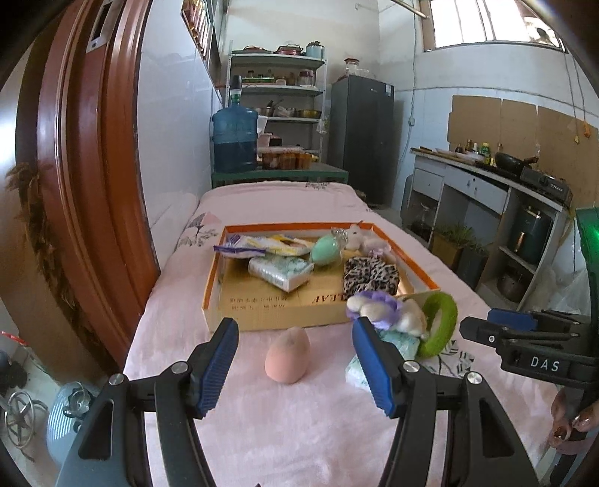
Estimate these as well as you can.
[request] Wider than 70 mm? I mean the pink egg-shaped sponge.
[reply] No
